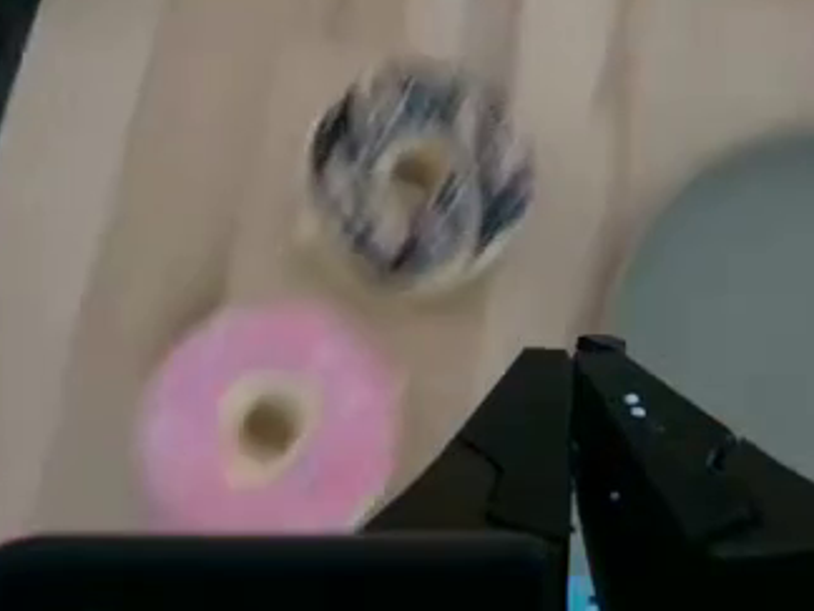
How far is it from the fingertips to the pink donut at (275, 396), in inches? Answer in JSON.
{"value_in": 6.5}
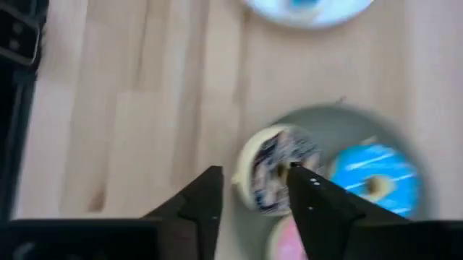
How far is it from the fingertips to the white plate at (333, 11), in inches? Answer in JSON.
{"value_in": 8.6}
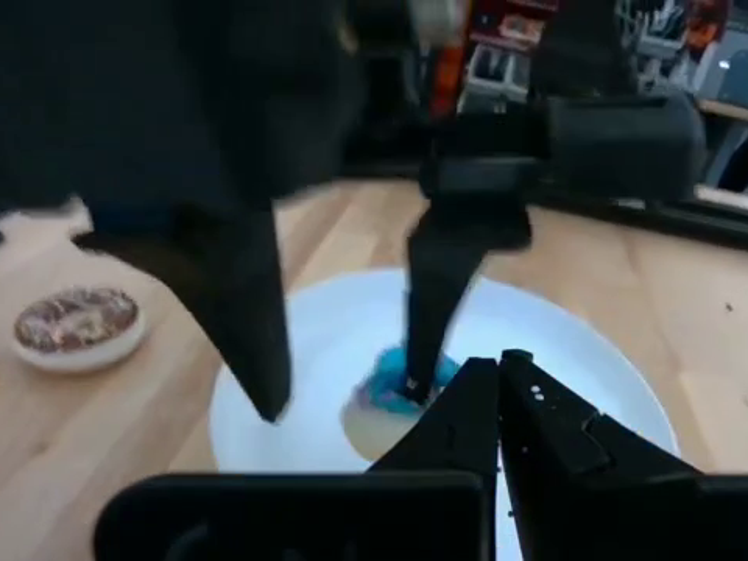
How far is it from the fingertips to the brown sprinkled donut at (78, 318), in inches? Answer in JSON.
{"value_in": 8.2}
